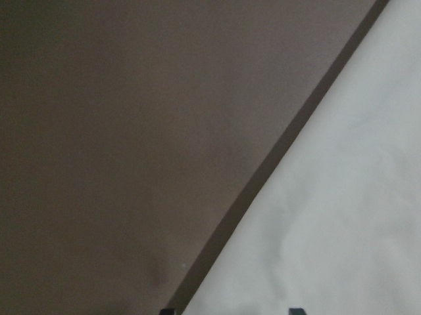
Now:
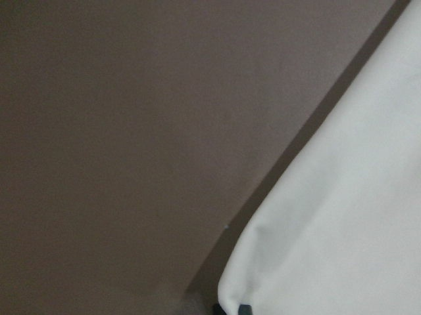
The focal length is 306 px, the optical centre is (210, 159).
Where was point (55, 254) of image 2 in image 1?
[33, 287]
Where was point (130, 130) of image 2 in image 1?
[102, 172]
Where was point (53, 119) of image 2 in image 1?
[30, 164]
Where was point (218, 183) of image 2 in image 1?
[183, 217]
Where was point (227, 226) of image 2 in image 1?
[191, 256]
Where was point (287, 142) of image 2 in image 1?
[246, 178]
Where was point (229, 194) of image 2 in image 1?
[194, 227]
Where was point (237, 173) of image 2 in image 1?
[200, 208]
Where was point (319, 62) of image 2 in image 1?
[274, 106]
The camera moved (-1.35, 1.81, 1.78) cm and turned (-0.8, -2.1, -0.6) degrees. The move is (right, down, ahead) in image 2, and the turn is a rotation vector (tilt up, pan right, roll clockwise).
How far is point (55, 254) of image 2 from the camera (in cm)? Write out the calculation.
Same point in image 1: (33, 287)
Lens distortion: small
Without the rotation = (33, 287) rotated by (0.8, 2.1, 0.6) degrees = (47, 278)
Disparity in y = 278 − 254 = 24 px
Pixels from centre = 278 − 159 = 119 px
Depth = (focal length × move down − pixels from centre × move ahead) ÷ disparity = (306 × 1.81 − 119 × 1.78) ÷ 24 = (553.86 − 211.82) ÷ 24 = 342.04 ÷ 24 = 14.3 cm
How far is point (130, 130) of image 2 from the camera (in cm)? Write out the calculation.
Same point in image 1: (102, 172)
Lens distortion: small
Without the rotation = (102, 172) rotated by (0.8, 2.1, 0.6) degrees = (114, 167)
Disparity in y = 167 − 130 = 37 px
Pixels from centre = 167 − 159 = 8 px
Depth = (focal length × move down − pixels from centre × move ahead) ÷ disparity = (306 × 1.81 − 8 × 1.78) ÷ 37 = (553.86 − 14.24) ÷ 37 = 539.62 ÷ 37 = 14.6 cm
